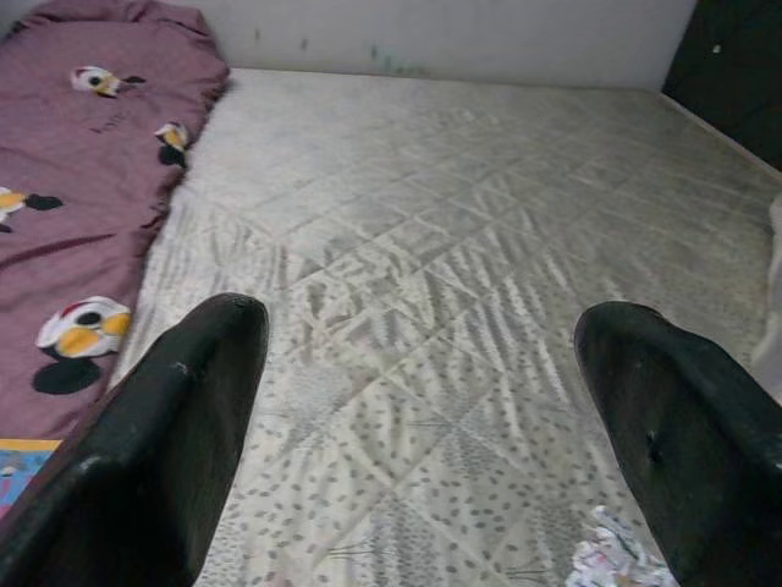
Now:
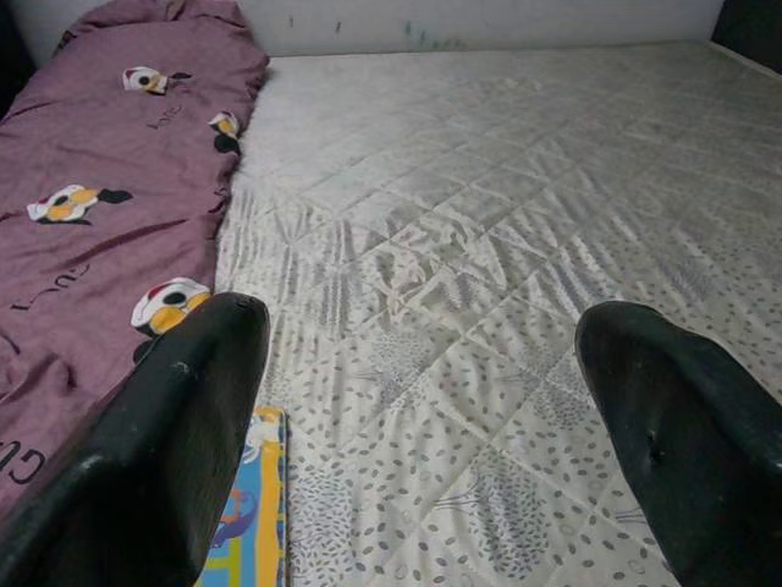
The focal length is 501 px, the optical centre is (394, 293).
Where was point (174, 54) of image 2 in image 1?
[129, 56]
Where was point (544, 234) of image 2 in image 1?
[478, 273]
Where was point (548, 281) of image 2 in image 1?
[474, 323]
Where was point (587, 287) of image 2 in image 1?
[512, 331]
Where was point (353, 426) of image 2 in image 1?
[258, 465]
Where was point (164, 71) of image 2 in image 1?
[117, 73]
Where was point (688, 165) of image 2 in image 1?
[625, 213]
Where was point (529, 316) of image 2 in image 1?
[451, 358]
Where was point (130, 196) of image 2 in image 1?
[59, 203]
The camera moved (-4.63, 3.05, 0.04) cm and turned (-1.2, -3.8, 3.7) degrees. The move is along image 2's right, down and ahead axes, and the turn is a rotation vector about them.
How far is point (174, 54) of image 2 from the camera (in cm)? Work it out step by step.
In image 1: (129, 56)
Lens distortion: small
Without the rotation = (129, 56) rotated by (1.2, 3.8, -3.7) degrees = (153, 67)
Shift in x = 153 - 174 = -21 px
Pixels from centre = 153 - 394 = -241 px
Depth = (focal length * move right - pixels from centre * move ahead) / shift = (501 * (-4.63) - (-241) * 0.04) / (-21) = (-2319.63 - (-9.64)) / (-21) = -2309.99 / (-21) = 110.0 cm
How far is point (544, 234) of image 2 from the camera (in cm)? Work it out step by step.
In image 1: (478, 273)
Lens distortion: small
Without the rotation = (478, 273) rotated by (1.2, 3.8, -3.7) degrees = (511, 256)
Shift in x = 511 - 544 = -33 px
Pixels from centre = 511 - 394 = 117 px
Depth = (focal length * move right - pixels from centre * move ahead) / shift = (501 * (-4.63) - 117 * 0.04) / (-33) = (-2319.63 - 4.68) / (-33) = -2324.31 / (-33) = 70.4 cm
